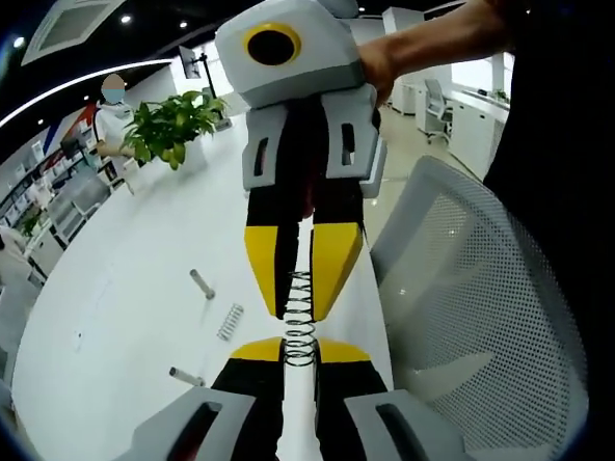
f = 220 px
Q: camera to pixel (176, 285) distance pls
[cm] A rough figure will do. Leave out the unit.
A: 33
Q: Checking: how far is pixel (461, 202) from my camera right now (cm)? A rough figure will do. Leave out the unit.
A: 20
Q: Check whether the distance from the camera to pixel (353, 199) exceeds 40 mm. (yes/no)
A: Yes.
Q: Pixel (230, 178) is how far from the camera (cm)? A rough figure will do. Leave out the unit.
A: 62
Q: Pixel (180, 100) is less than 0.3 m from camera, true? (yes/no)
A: No.
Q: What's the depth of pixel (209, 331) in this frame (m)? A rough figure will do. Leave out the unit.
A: 0.26
